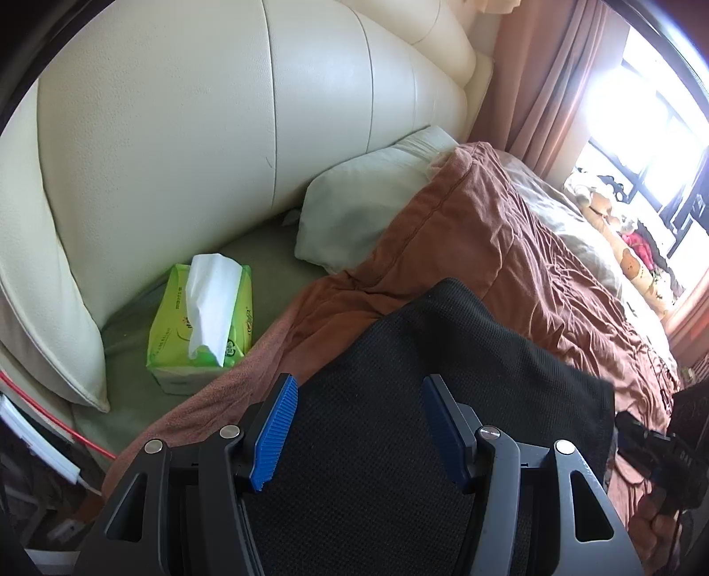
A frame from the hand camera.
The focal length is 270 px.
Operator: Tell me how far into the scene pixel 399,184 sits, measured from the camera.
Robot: About 13 inches.
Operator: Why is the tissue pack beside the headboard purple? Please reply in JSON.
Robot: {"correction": "The tissue pack is not purple", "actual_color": "green"}
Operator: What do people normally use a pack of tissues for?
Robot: It is used for wiping hands, faces or small spills.
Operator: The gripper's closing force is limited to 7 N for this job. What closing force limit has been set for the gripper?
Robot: 7 N
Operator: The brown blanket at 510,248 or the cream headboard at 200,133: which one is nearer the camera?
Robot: The cream headboard.
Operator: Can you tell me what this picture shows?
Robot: A gripper's fingers are held over a dark cloth on a bed with rumpled reddish-brown bedding, a padded cream headboard and a bright window in the background.
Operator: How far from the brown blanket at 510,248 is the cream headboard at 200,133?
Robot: About 15 inches.
